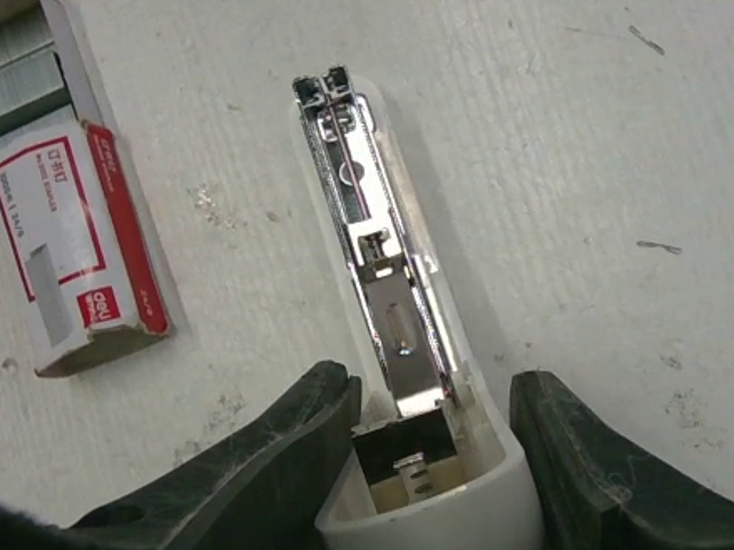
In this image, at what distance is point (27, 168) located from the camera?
0.222 meters

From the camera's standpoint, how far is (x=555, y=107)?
0.685ft

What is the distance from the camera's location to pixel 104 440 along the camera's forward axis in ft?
0.755

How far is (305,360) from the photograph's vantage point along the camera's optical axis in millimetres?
219

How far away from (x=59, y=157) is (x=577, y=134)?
5.92 inches

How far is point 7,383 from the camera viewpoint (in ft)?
0.784

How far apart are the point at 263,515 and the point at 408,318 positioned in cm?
10.1

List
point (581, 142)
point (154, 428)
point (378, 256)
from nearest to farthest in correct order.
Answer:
1. point (378, 256)
2. point (581, 142)
3. point (154, 428)

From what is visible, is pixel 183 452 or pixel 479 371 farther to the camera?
pixel 183 452

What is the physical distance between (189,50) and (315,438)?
16.5cm

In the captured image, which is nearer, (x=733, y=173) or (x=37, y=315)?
(x=733, y=173)

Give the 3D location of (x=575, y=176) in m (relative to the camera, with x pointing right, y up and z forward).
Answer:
(0.061, 0.029, 0.206)

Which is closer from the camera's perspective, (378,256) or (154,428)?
(378,256)

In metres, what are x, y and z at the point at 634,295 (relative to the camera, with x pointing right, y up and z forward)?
(0.076, -0.006, 0.199)

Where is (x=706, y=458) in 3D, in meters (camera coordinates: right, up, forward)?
(0.094, -0.051, 0.191)

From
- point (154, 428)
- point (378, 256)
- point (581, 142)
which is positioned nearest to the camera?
point (378, 256)

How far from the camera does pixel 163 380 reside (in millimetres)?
228

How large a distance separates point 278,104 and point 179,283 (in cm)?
6.2

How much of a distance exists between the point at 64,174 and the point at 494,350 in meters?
0.134

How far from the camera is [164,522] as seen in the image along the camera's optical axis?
2.88 inches

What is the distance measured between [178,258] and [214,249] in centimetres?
1.2

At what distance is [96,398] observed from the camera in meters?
0.232

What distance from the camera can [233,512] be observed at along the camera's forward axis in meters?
0.077
